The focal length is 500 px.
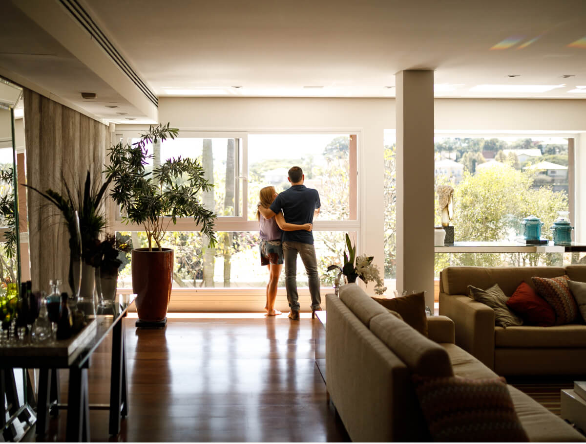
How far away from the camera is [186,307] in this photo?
249 inches

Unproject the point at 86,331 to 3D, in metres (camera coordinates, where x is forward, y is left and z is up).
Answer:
(2.23, 0.92, -0.48)

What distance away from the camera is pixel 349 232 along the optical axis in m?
6.44

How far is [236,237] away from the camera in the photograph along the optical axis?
6.41 metres

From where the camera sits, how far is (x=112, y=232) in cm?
627

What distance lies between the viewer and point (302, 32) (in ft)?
11.9

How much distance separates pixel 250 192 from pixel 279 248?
932mm

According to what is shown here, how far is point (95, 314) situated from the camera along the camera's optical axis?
2590 millimetres

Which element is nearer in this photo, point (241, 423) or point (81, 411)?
point (81, 411)

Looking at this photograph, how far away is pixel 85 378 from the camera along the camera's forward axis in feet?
6.80

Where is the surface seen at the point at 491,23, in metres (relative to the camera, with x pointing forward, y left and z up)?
(3.49, -1.37, 1.37)

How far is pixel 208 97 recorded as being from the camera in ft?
20.5

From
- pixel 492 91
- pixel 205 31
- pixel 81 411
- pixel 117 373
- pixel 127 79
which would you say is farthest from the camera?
pixel 492 91

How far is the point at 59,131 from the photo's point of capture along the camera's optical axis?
4273 mm

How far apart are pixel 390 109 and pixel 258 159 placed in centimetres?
178

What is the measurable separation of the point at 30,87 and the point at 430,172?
347 cm

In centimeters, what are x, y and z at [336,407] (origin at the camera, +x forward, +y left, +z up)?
(299, -26, -110)

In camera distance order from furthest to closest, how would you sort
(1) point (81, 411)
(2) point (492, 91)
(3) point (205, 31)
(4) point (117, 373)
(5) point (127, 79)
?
(2) point (492, 91) > (5) point (127, 79) > (3) point (205, 31) > (4) point (117, 373) > (1) point (81, 411)

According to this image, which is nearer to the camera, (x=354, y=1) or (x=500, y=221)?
(x=354, y=1)

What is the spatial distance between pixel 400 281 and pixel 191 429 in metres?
2.67

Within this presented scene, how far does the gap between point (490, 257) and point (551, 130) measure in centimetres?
182

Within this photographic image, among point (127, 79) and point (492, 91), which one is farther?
point (492, 91)

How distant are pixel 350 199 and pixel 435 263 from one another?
58.2 inches
